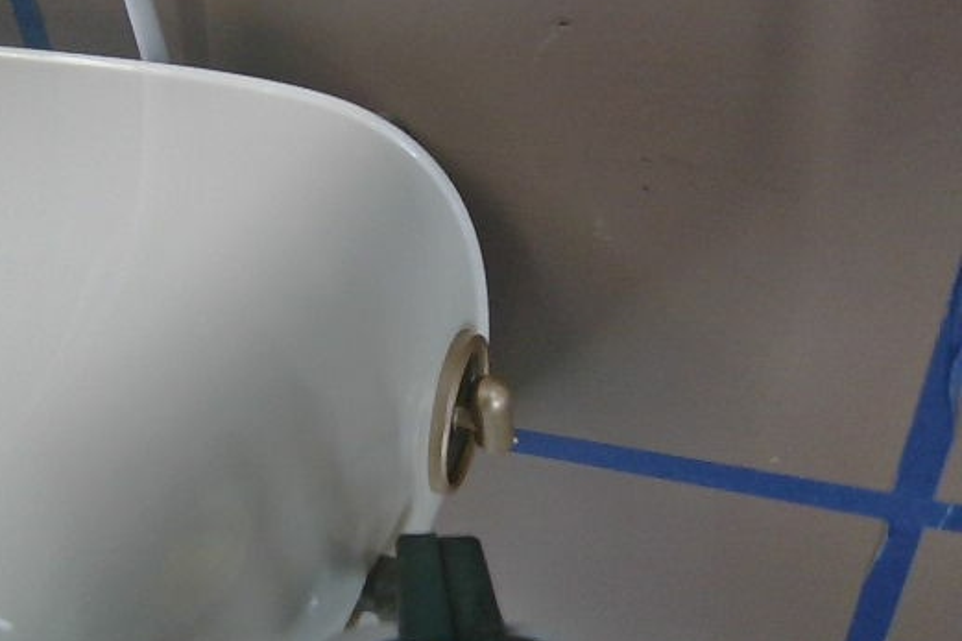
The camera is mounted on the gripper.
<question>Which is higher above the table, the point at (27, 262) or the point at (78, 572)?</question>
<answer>the point at (78, 572)</answer>
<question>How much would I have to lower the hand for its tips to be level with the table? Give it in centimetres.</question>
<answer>around 9.4 centimetres</answer>
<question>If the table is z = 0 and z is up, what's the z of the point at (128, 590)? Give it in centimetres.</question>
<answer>around 13.3 centimetres</answer>
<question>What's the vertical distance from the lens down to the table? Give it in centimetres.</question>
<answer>around 18.9 centimetres</answer>
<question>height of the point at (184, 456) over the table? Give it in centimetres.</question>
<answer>around 11.5 centimetres</answer>
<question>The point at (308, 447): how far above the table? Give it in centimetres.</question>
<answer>around 9.5 centimetres</answer>
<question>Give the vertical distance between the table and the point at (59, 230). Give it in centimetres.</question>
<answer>around 8.6 centimetres</answer>
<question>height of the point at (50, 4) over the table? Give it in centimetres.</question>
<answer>around 0.0 centimetres</answer>
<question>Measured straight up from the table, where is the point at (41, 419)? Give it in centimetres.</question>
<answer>around 12.3 centimetres</answer>
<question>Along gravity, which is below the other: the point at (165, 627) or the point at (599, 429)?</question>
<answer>the point at (599, 429)</answer>
